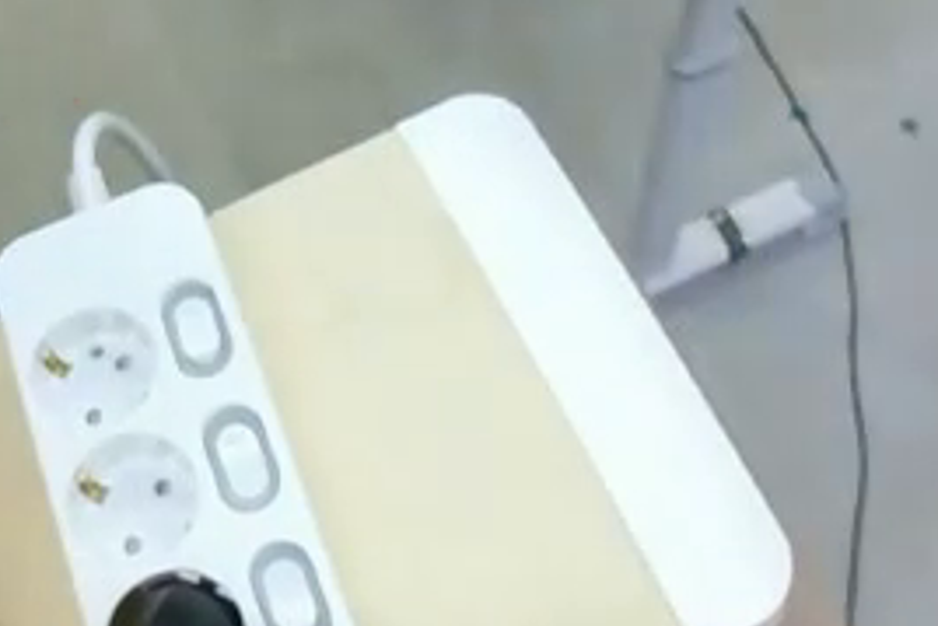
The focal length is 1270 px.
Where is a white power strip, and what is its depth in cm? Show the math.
Pixel: (166, 456)
Opposite edges: (60, 530), (287, 449)
Size in pixels = sqrt((287 - 60)^2 + (530 - 449)^2) = 241 px
Actual size ≈ 7.1 cm
Depth = focal length * actual size / size in pixels = 1270 * 7.1 / 241 = 37.4 cm
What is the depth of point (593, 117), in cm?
149.5
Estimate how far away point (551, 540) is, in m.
0.364
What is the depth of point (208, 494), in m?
0.365
